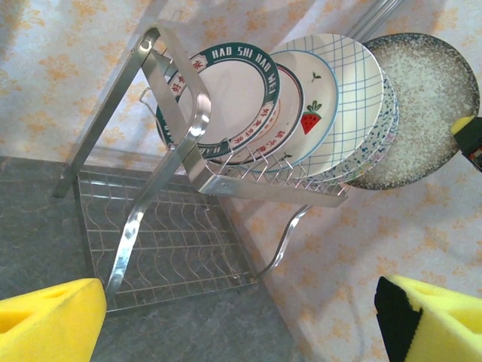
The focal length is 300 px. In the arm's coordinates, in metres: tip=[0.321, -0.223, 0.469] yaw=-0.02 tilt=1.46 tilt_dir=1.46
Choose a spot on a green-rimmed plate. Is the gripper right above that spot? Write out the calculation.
Green-rimmed plate: at (233, 83)
Spot straight below the gripper: below the picture
Offset right in the picture ≈ 0.014 m
Offset up in the picture ≈ 0.351 m
Picture right, in the arm's axes = (cos(yaw), sin(yaw)) = (cos(-0.02), sin(-0.02)) = (1.000, -0.020)
Picture up, in the arm's axes = (-sin(yaw), cos(yaw)) = (0.020, 1.000)
Move = offset right × picture right + offset up × picture up = 0.014 × (1.000, -0.020) + 0.351 × (0.020, 1.000) = (0.021, 0.351) m
Goal = tip + move = (0.321, -0.223) + (0.021, 0.351) = (0.342, 0.128) m
Distance to move = √(0.021² + 0.351²) = 0.352 m
Lined up (within 0.02 m)? 0.352 ≥ 0.02, so no
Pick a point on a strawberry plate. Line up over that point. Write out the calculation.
Strawberry plate: at (316, 102)
Spot straight below the gripper: below the picture
Offset right in the picture ≈ 0.128 m
Offset up in the picture ≈ 0.368 m
Picture right, in the arm's axes = (cos(yaw), sin(yaw)) = (cos(-0.02), sin(-0.02)) = (1.000, -0.020)
Picture up, in the arm's axes = (-sin(yaw), cos(yaw)) = (0.020, 1.000)
Move = offset right × picture right + offset up × picture up = 0.128 × (1.000, -0.020) + 0.368 × (0.020, 1.000) = (0.135, 0.365) m
Goal = tip + move = (0.321, -0.223) + (0.135, 0.365) = (0.456, 0.142) m
Distance to move = √(0.135² + 0.365²) = 0.389 m
Lined up to begin with (within 0.02 m)? 0.389 ≥ 0.02, so no
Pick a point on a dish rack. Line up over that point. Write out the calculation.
Dish rack: at (188, 158)
Spot straight below the gripper: below the picture
Offset right in the picture ≈ 0.007 m
Offset up in the picture ≈ 0.231 m
Picture right, in the arm's axes = (cos(yaw), sin(yaw)) = (cos(-0.02), sin(-0.02)) = (1.000, -0.020)
Picture up, in the arm's axes = (-sin(yaw), cos(yaw)) = (0.020, 1.000)
Move = offset right × picture right + offset up × picture up = 0.007 × (1.000, -0.020) + 0.231 × (0.020, 1.000) = (0.012, 0.231) m
Goal = tip + move = (0.321, -0.223) + (0.012, 0.231) = (0.333, 0.008) m
Distance to move = √(0.012² + 0.231²) = 0.231 m
Lined up to begin with (within 0.02 m)? 0.231 ≥ 0.02, so no
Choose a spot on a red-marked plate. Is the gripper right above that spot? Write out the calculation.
Red-marked plate: at (285, 113)
Spot straight below the gripper: below the picture
Offset right in the picture ≈ 0.091 m
Offset up in the picture ≈ 0.335 m
Picture right, in the arm's axes = (cos(yaw), sin(yaw)) = (cos(-0.02), sin(-0.02)) = (1.000, -0.020)
Picture up, in the arm's axes = (-sin(yaw), cos(yaw)) = (0.020, 1.000)
Move = offset right × picture right + offset up × picture up = 0.091 × (1.000, -0.020) + 0.335 × (0.020, 1.000) = (0.098, 0.333) m
Goal = tip + move = (0.321, -0.223) + (0.098, 0.333) = (0.419, 0.110) m
Distance to move = √(0.098² + 0.333²) = 0.347 m
Lined up (within 0.02 m)? 0.347 ≥ 0.02, so no
